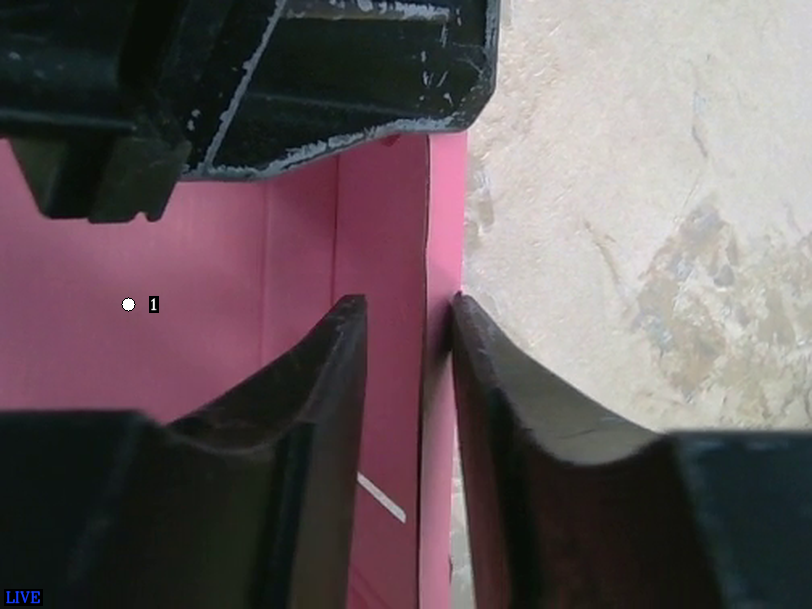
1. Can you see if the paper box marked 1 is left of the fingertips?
Yes
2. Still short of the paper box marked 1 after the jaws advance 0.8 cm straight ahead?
Yes
